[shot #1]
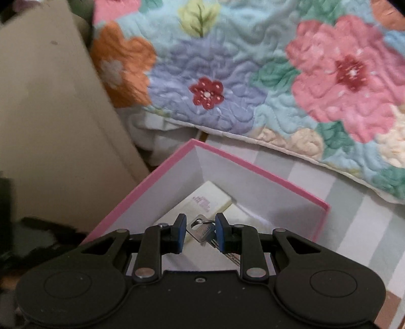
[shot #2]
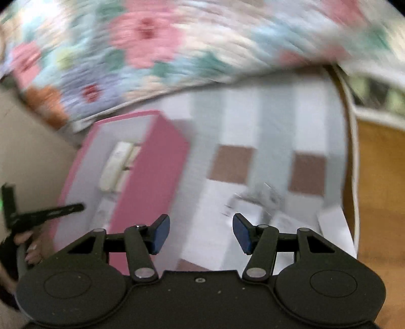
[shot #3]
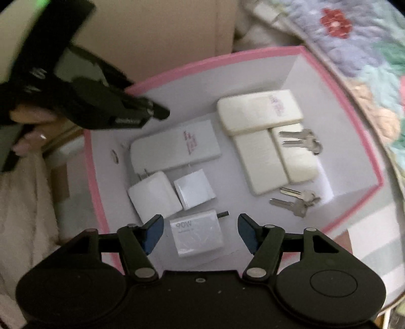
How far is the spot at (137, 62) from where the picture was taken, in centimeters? 24.5
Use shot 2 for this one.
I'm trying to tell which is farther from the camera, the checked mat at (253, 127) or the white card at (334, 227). checked mat
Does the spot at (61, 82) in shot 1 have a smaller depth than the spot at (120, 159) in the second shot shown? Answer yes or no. yes
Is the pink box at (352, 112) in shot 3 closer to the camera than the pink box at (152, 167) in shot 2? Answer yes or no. yes
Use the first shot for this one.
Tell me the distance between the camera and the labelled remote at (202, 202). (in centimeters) 28.5
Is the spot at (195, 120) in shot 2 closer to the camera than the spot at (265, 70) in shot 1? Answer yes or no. no
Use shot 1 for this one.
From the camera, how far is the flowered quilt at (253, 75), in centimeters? 21.6
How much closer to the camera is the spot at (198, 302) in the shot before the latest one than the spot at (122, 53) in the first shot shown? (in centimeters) 18.2
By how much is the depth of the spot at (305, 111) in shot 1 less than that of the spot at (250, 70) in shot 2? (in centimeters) 3.8
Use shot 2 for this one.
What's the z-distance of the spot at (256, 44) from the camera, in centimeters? 18.8
